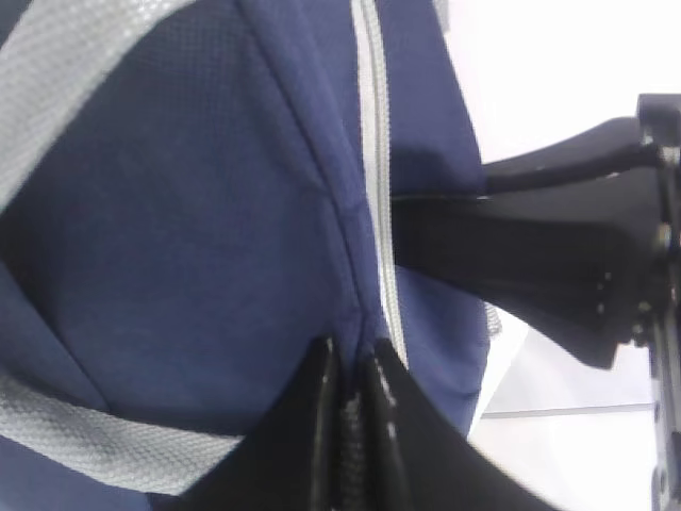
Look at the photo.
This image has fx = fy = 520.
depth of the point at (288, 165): 11.3 centimeters.
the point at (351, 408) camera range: 10.1 centimeters.
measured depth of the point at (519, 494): 6.3 centimeters.
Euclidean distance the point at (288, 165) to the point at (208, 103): 2.1 centimeters.
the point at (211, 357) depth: 13.1 centimeters.
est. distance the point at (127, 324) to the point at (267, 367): 3.7 centimeters.
